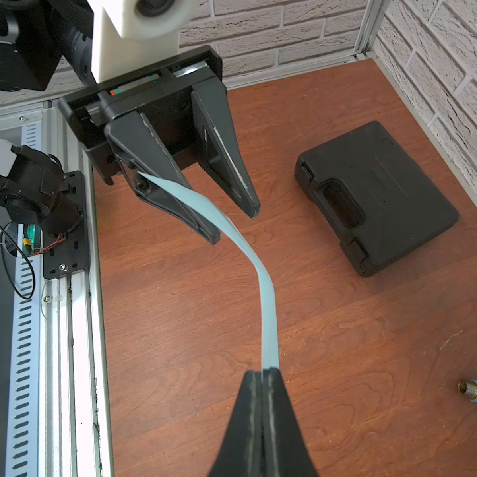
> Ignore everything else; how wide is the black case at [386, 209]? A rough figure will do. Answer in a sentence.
In reality, the black case at [386, 209] is 7 in wide.
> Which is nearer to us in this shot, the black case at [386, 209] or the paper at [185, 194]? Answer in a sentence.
Looking at the black case at [386, 209] and the paper at [185, 194], what sits nearer the lens is the paper.
